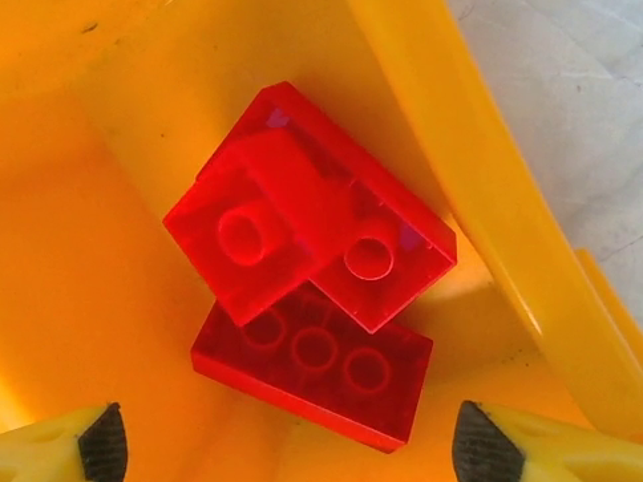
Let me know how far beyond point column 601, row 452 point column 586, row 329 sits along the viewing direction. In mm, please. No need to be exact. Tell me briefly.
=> About 23mm.
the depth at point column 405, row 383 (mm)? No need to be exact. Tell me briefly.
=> It's about 150mm away.
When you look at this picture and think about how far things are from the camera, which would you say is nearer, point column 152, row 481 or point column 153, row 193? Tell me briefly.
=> Should be point column 152, row 481.
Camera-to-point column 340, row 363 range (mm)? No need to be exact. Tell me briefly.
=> 150mm.
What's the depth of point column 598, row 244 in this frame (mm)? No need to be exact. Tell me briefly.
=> About 148mm from the camera.
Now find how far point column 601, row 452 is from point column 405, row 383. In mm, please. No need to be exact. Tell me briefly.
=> My estimate is 78mm.
